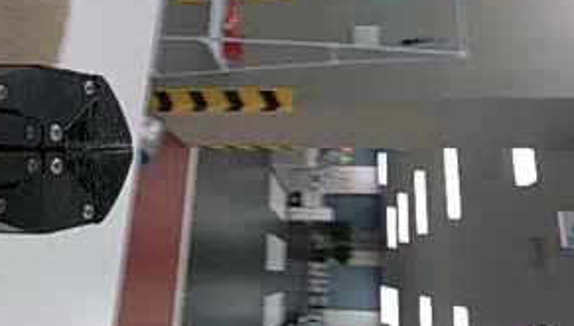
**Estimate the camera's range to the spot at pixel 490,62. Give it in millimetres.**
~2025 millimetres.

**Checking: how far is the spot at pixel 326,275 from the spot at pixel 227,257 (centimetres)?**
~657.3 centimetres.

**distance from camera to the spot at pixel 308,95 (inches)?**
~84.2 inches.

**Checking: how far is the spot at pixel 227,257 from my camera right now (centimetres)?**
~375.7 centimetres.

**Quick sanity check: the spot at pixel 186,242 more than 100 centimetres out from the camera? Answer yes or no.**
Yes.

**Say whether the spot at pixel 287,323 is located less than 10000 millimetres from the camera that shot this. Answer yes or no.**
Yes.

